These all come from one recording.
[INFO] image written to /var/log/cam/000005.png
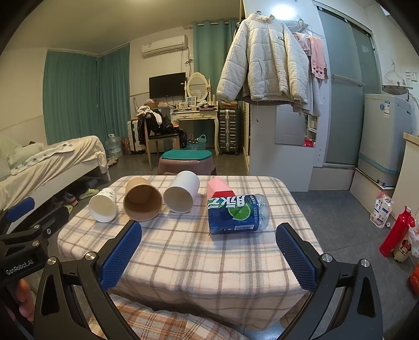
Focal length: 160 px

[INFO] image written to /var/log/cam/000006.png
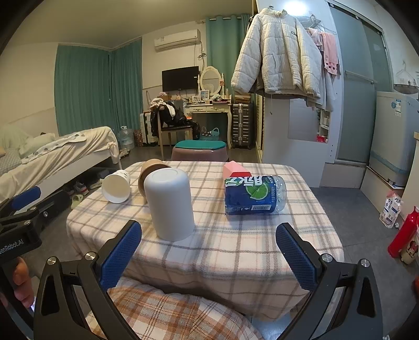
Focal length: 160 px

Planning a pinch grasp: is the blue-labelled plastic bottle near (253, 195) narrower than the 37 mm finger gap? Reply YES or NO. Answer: NO.
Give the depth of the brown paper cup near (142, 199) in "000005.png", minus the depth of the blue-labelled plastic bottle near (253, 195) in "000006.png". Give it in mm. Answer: 127
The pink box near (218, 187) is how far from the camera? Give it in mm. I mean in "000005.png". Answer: 342
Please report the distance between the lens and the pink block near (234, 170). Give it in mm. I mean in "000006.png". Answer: 332
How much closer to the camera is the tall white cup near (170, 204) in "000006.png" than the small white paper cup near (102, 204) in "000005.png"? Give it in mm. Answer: 95
